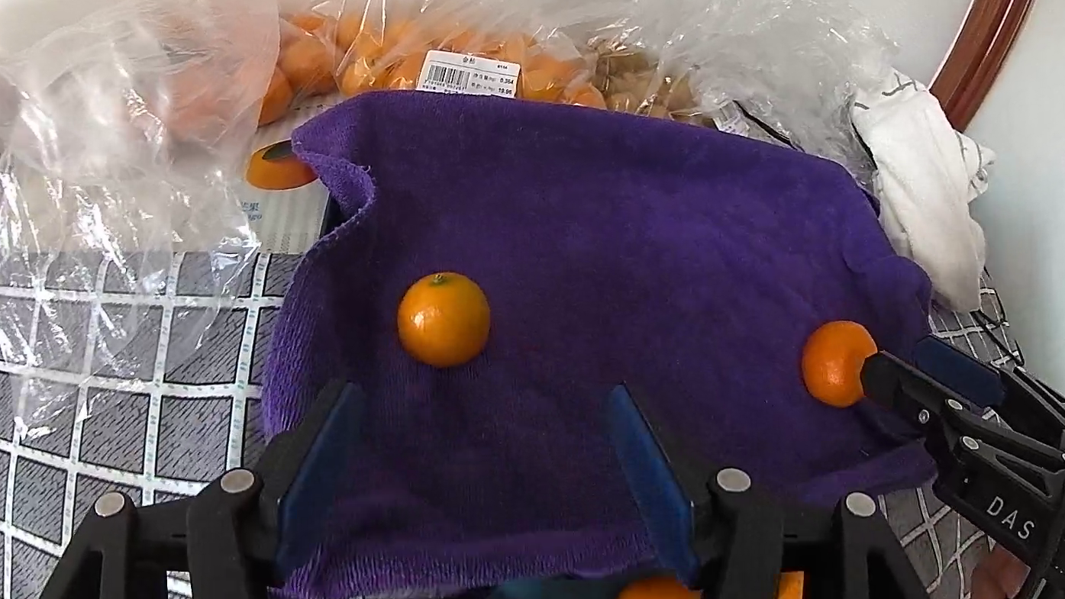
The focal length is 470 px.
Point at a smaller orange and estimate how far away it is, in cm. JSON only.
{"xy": [443, 320], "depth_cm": 15.7}
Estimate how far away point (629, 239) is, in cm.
22.9
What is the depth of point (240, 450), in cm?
14.3
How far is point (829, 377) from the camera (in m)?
0.173
